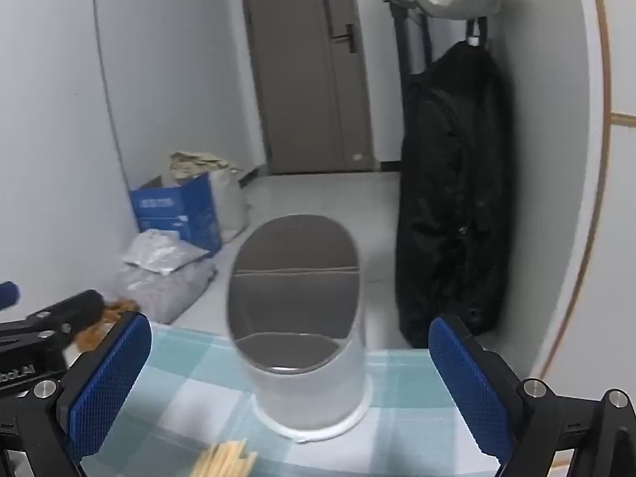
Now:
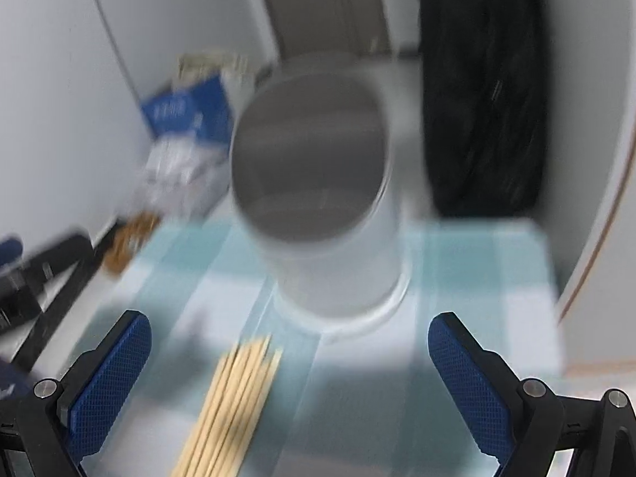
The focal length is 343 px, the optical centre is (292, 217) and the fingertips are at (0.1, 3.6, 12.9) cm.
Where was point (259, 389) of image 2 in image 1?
out of view
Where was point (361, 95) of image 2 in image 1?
[342, 243]
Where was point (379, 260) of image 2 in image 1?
[346, 384]
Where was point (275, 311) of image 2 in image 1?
[251, 418]
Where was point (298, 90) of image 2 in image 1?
[287, 237]
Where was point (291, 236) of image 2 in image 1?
[274, 363]
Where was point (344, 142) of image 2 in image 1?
[324, 286]
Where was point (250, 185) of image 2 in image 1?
[241, 319]
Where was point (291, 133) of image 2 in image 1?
[281, 275]
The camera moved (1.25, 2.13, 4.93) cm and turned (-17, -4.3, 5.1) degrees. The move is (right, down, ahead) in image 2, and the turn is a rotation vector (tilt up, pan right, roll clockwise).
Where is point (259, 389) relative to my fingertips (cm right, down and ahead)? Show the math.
In image 1: out of view, so can't triangulate
Estimated depth ≈ 22.7 cm
Right of the camera ≈ -2.4 cm
Down from the camera ≈ 12.5 cm
Offset = (right, down, depth) − fingertips = (-2.4, 12.5, 22.7) − (0.1, 3.6, 12.9) = (-2.5, 8.9, 9.8) cm
Between the fingers? no
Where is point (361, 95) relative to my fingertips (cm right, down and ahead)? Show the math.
In image 1: (342, 243)
Lens distortion: too large to triangulate
Estimated depth ≈ 21.6 cm
Right of the camera ≈ 4.6 cm
Down from the camera ≈ -8.2 cm
Offset = (right, down, depth) − fingertips = (4.6, -8.2, 21.6) − (0.1, 3.6, 12.9) = (4.5, -11.8, 8.7) cm
Between the fingers? no
